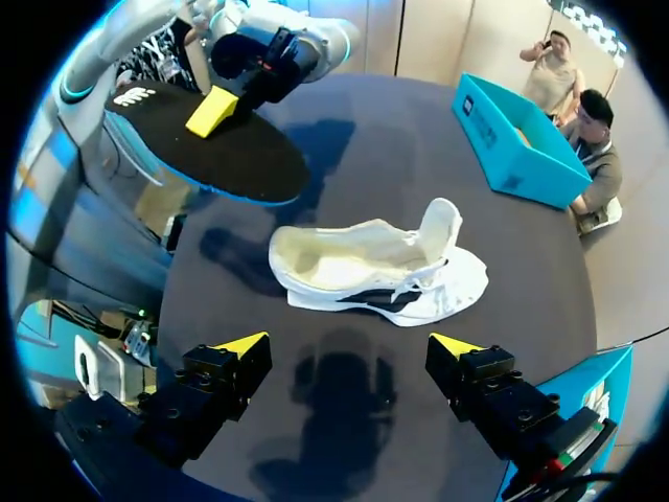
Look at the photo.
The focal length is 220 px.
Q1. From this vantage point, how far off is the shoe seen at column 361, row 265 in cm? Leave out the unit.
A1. 30.1

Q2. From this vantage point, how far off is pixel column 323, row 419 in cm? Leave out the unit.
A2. 23.7

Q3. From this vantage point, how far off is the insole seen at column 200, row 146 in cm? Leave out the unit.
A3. 11.3

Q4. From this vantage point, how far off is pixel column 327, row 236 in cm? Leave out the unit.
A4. 24.6

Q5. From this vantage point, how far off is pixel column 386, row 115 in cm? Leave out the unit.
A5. 48.6

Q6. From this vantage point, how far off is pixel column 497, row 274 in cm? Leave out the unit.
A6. 31.8

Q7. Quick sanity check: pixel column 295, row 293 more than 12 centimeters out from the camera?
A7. Yep

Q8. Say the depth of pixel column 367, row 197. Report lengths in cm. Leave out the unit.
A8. 37.4

